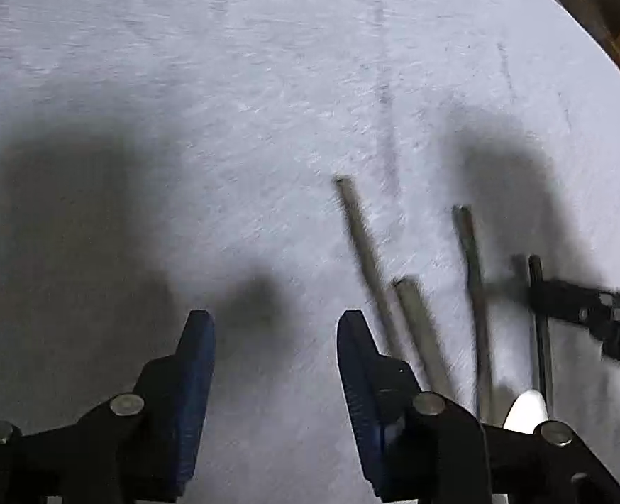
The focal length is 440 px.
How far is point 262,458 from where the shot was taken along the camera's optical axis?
6.12 inches

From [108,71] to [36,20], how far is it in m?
0.067

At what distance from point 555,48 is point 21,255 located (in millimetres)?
468

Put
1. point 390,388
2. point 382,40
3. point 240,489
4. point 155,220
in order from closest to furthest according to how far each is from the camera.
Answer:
point 390,388
point 240,489
point 155,220
point 382,40

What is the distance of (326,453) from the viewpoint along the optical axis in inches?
6.45

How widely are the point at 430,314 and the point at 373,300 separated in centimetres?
3.0

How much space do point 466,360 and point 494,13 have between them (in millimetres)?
318

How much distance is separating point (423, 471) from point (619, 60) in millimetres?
2336

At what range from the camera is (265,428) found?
160mm

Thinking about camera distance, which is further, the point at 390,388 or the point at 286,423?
the point at 286,423

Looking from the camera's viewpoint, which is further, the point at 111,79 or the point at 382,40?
the point at 382,40

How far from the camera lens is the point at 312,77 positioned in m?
0.230

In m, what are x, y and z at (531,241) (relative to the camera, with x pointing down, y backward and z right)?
(-0.004, -0.240, 0.135)

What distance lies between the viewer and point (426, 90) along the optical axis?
0.256m

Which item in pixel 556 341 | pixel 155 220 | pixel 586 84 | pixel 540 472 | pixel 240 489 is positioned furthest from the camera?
pixel 586 84

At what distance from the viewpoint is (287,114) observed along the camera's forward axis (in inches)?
8.45

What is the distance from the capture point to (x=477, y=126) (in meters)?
0.261

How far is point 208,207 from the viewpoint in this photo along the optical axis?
0.184 m

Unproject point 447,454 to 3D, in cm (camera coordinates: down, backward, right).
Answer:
(3.5, -6.7, 2.4)

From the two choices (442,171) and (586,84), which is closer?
(442,171)

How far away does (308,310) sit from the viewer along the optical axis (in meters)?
0.182

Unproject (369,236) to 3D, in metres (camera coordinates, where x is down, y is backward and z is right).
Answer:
(-0.007, -0.204, 0.028)

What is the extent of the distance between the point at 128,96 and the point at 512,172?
0.232 m
